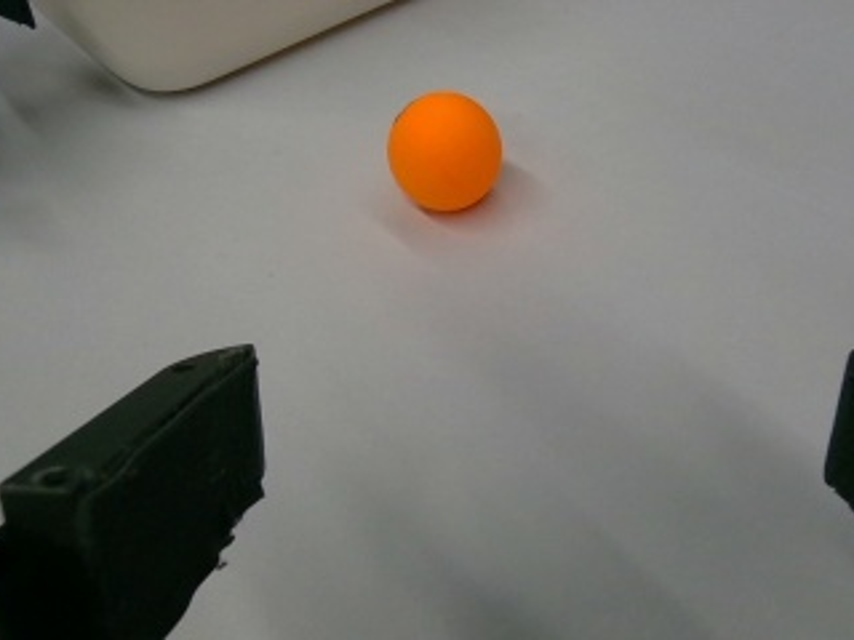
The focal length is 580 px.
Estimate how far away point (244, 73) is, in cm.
29.5
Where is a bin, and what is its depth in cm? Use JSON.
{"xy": [201, 33], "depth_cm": 26.3}
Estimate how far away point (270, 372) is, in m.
0.175
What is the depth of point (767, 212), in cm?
20.1
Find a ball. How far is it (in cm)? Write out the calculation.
Pixel: (444, 150)
Endpoints: (445, 92), (445, 212)
Apparent size = 212 − 92 = 120 px
Actual size ≈ 3.9 cm
Distance from the camera = focal length × actual size ÷ apparent size = 580 × 3.9 ÷ 120 = 18.9 cm
